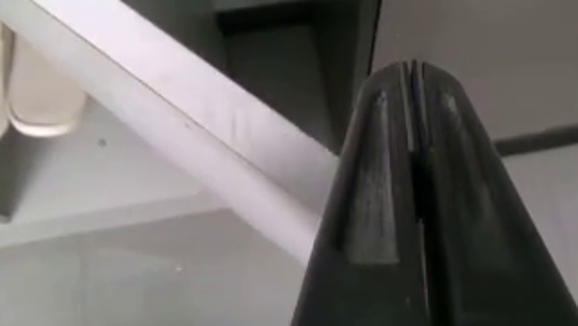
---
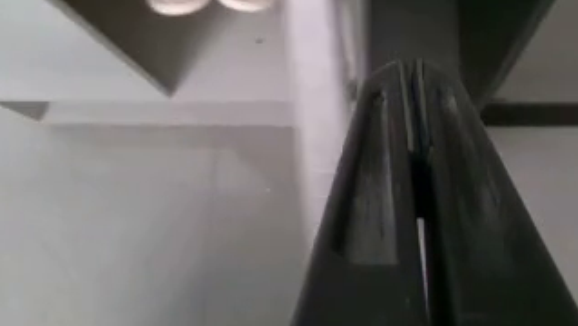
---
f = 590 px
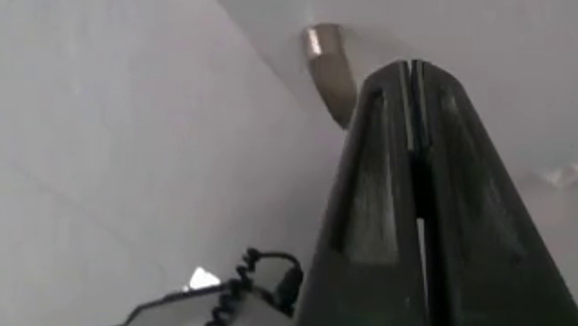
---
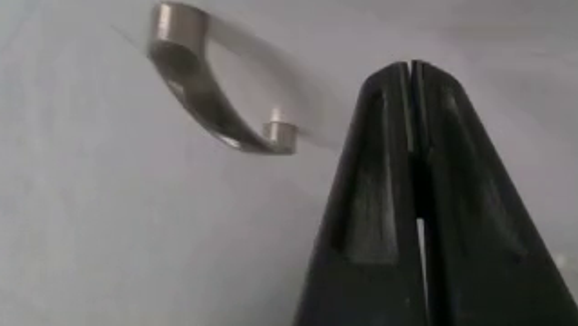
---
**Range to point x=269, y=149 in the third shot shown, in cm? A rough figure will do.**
102

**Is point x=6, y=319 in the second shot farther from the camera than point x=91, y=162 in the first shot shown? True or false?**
True.

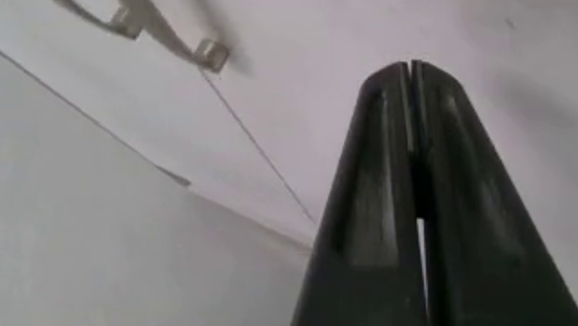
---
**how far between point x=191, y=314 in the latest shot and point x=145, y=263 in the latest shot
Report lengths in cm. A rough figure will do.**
11

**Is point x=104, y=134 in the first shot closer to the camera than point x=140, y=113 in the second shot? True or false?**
True.

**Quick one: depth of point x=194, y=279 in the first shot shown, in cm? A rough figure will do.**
96

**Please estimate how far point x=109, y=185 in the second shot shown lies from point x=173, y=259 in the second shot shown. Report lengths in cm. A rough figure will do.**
17

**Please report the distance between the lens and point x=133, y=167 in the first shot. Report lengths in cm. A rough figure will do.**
84

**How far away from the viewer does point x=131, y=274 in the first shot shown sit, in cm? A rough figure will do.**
96

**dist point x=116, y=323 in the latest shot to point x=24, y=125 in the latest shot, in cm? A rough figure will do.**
39

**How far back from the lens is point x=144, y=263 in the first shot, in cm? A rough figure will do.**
96

